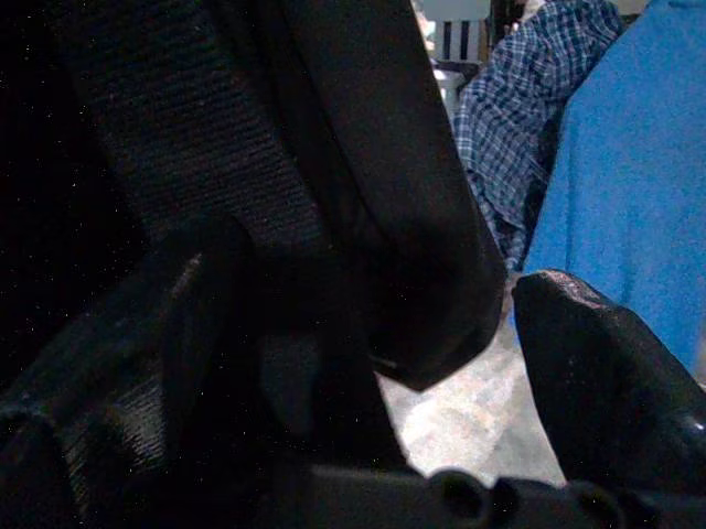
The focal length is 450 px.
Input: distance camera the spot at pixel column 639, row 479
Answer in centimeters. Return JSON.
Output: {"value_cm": 6.1}
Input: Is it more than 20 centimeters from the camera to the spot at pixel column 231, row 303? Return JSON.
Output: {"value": false}
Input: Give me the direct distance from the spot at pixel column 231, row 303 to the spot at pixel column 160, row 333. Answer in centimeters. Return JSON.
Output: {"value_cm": 3.0}
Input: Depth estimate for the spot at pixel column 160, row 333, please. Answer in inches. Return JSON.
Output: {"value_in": 2.4}
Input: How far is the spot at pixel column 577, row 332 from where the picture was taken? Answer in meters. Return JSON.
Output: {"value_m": 0.078}
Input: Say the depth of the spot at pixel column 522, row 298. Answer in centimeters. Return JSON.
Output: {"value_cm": 10.0}
